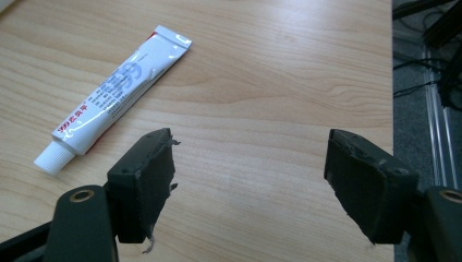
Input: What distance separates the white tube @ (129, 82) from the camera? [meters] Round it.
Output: That's 0.16 m.
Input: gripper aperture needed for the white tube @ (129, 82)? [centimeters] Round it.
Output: About 2 cm.
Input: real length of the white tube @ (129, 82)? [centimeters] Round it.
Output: 13 cm, roughly.
